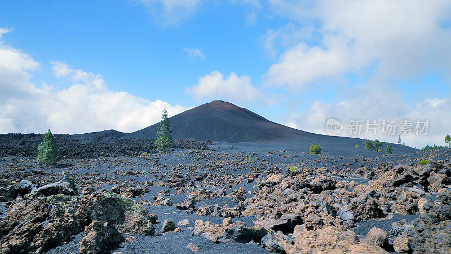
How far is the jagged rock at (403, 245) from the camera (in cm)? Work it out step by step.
Edge pixels: (393, 246), (410, 246)
Real size ≈ 28.8 cm
Size in the image = 410 - 393 = 17 px
Focal length ≈ 260 px
Distance from the camera = focal length · real size / size in the image = 260 · 28.8 / 17 = 440.5 cm
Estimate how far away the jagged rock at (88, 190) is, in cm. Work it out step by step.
Edge pixels: (81, 192), (94, 188)
Real size ≈ 34.9 cm
Size in the image = √((94 - 81)² + (192 - 188)²) = 14 px
Distance from the camera = focal length · real size / size in the image = 260 · 34.9 / 14 = 648.1 cm
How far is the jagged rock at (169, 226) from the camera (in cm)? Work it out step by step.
Edge pixels: (162, 225), (175, 225)
Real size ≈ 26.5 cm
Size in the image = 175 - 162 = 13 px
Distance from the camera = focal length · real size / size in the image = 260 · 26.5 / 13 = 530.0 cm
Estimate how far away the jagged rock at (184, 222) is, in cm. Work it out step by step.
Edge pixels: (177, 223), (190, 222)
Real size ≈ 29.0 cm
Size in the image = √((190 - 177)² + (223 - 222)²) = 13 px
Distance from the camera = focal length · real size / size in the image = 260 · 29.0 / 13 = 580.0 cm
